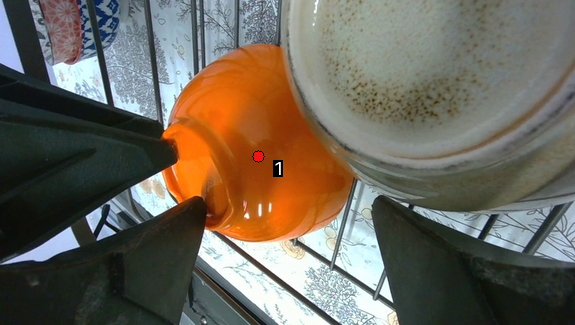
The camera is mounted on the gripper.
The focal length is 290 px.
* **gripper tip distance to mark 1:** 35 mm
